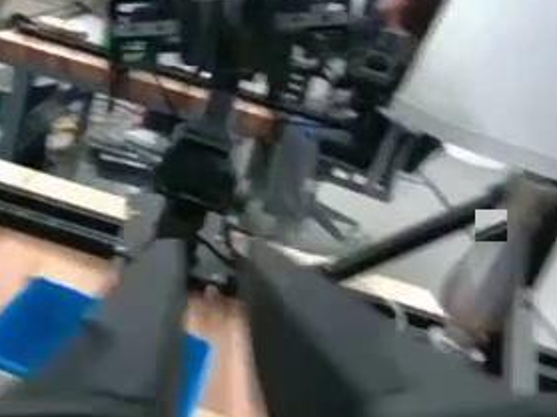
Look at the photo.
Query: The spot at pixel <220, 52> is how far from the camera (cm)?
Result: 49.8 centimeters
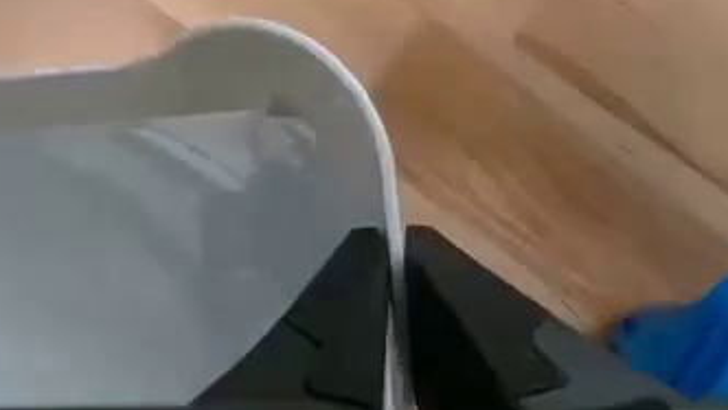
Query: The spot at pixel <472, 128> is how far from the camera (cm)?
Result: 17.7 centimeters
